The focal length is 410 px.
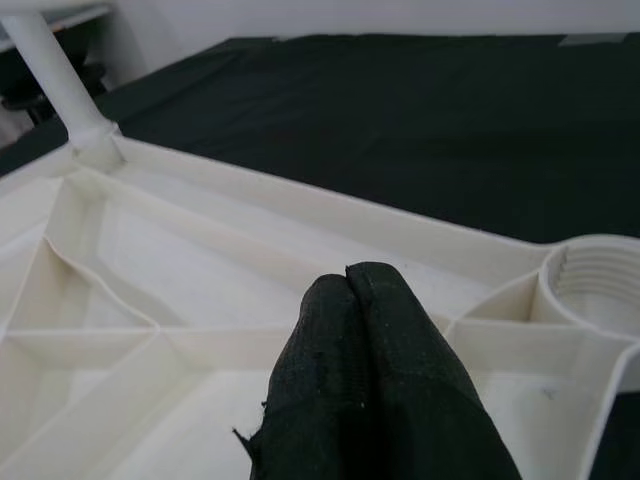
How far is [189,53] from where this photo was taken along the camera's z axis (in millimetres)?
912

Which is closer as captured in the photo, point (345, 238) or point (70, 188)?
point (345, 238)

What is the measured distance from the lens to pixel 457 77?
43.6 centimetres

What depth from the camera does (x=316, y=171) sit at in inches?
13.45

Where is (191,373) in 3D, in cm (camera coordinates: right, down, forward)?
(-6.0, 6.2, 18.7)

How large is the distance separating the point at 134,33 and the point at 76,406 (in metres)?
1.043

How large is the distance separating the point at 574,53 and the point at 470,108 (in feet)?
0.512

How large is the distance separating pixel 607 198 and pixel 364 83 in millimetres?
314

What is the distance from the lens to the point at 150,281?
24.7 cm

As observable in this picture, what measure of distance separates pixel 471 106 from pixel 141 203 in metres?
0.302

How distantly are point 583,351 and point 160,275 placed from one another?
220 mm

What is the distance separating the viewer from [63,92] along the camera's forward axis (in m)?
0.395

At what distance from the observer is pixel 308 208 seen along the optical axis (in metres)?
0.252

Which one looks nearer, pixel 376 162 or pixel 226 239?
pixel 226 239

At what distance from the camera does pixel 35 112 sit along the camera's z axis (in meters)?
0.962

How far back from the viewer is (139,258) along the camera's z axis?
0.270 meters

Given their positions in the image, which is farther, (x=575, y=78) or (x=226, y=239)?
(x=575, y=78)

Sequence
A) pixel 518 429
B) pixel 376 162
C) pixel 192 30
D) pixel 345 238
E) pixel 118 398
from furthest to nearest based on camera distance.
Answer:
pixel 192 30
pixel 376 162
pixel 345 238
pixel 118 398
pixel 518 429

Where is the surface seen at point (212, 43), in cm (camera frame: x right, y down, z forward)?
(-23.4, -41.7, 86.0)

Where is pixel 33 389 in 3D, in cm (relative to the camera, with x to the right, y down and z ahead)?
(-14.0, 7.3, 19.6)

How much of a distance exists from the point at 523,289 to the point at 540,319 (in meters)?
0.014

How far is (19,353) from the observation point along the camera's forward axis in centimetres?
21.0

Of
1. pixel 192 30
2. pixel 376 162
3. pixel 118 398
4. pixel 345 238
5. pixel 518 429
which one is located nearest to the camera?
pixel 518 429
